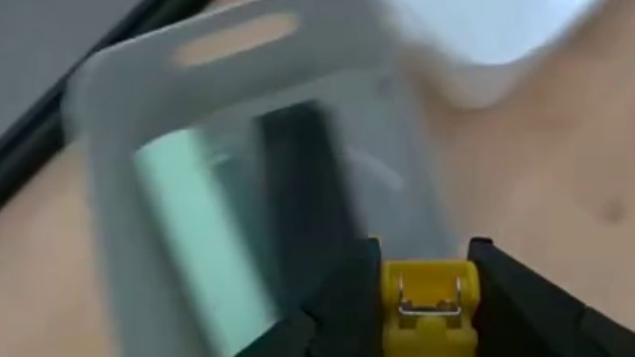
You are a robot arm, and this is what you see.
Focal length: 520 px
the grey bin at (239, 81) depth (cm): 27.4
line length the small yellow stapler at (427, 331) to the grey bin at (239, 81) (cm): 21.0
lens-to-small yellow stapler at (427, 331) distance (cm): 8.6
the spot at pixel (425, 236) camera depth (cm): 26.2
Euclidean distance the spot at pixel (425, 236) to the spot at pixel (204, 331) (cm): 11.4
